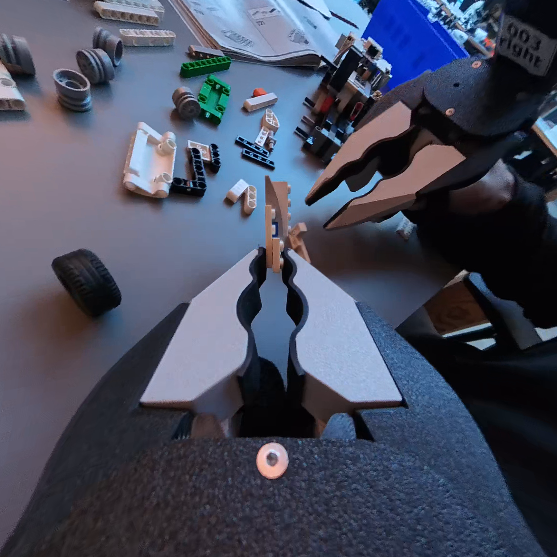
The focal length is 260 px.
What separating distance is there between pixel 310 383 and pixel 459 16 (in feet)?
16.195

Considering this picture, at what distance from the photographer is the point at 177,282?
15.3 centimetres

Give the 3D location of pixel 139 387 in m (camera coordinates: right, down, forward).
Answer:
(-0.036, 0.028, 0.066)

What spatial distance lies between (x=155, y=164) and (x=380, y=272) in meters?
0.212

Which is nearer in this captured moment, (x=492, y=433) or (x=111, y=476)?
(x=111, y=476)

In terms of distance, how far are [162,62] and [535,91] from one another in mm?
286

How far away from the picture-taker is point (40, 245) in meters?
0.127

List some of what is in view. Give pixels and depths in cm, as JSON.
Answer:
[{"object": "partly built dark model", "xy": [345, 105], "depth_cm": 32.2}, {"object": "black tyre", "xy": [86, 282], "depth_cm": 10.4}, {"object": "grey sloped panel", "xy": [276, 212], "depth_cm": 14.4}, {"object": "instruction booklet", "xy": [251, 11], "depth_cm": 34.2}]

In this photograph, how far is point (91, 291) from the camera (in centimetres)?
10.6

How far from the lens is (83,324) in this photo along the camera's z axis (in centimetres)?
12.2

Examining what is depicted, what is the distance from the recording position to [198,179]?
0.185 meters

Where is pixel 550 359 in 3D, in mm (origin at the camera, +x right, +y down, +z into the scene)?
(251, 75, 241)

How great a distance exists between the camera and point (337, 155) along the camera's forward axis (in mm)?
203

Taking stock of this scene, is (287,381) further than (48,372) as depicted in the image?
Yes

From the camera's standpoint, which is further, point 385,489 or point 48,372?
point 48,372

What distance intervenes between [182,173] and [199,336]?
5.88 inches

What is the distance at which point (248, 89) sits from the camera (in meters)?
0.279

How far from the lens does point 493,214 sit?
0.839 feet
